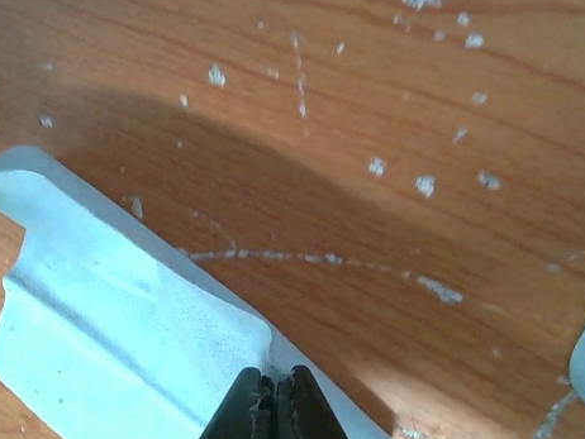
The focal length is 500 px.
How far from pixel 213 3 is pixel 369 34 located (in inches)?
1.83

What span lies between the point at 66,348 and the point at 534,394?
0.140 metres

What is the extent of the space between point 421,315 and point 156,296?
0.073 meters

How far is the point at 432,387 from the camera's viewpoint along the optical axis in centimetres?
11.8

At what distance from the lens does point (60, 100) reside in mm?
161

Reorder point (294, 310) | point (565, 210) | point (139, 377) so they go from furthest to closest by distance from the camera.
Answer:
point (139, 377), point (294, 310), point (565, 210)

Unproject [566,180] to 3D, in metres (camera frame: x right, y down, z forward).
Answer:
(0.057, -0.008, 0.106)

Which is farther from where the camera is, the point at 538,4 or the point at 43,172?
the point at 43,172

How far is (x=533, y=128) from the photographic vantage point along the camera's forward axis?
10.8cm

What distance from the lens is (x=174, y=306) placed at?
0.138 metres

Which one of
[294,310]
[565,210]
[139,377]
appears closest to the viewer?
[565,210]

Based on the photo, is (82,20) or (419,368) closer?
(419,368)

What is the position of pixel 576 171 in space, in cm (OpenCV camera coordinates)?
(5.9, -1.0, 10.5)

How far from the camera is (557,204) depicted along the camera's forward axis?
10.7cm

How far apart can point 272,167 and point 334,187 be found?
0.018 metres

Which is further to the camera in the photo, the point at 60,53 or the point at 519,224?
the point at 60,53

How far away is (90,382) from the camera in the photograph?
160 mm

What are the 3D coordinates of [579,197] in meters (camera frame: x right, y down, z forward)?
(0.060, -0.004, 0.105)

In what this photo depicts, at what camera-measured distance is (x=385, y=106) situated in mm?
120

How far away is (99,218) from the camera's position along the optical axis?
138 millimetres

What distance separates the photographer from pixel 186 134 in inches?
5.59

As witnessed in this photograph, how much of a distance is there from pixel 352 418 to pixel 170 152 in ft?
0.289

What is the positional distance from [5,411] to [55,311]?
50mm
